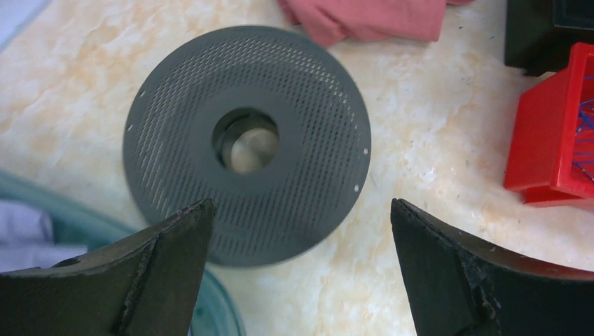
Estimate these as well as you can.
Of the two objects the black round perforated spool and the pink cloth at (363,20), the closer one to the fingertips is the black round perforated spool.
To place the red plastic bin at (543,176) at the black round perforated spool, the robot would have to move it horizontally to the left in the image.
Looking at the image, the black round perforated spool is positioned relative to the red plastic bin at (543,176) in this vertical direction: up.
